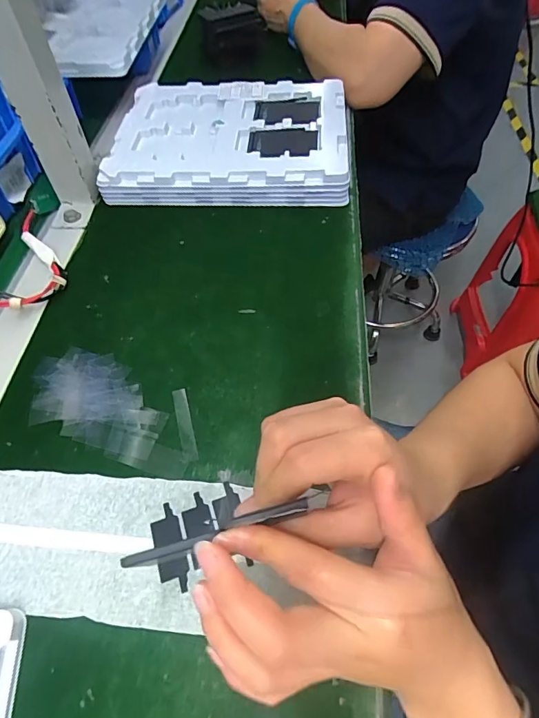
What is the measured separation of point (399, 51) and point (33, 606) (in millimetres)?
703

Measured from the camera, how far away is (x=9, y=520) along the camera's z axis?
0.978 feet

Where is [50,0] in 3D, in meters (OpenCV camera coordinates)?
(-0.343, -0.562, 0.672)

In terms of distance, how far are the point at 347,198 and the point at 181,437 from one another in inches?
12.45

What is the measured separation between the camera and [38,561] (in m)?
0.28

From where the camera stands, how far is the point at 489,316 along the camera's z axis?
1.45 m

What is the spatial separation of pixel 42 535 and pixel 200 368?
16.4cm

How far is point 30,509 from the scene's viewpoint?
0.990ft

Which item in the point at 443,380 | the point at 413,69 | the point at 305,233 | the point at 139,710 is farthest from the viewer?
the point at 443,380

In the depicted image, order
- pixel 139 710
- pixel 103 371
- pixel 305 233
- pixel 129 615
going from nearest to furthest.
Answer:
pixel 139 710, pixel 129 615, pixel 103 371, pixel 305 233

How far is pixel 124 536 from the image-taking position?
11.41 inches

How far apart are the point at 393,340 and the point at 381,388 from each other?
0.503 feet

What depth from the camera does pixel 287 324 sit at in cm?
39.0

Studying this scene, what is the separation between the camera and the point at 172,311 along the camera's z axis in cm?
39.7

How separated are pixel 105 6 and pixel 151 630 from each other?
79.7 cm

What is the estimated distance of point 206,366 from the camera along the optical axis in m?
0.36

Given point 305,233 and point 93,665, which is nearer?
point 93,665

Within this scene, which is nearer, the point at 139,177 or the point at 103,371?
the point at 103,371

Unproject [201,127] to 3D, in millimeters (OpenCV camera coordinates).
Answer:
(-82, -281, 521)

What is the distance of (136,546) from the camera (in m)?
0.28

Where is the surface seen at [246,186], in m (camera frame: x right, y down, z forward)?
(-0.025, -0.187, 0.465)

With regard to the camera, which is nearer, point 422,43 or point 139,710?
point 139,710

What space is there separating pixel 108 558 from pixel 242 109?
507 mm
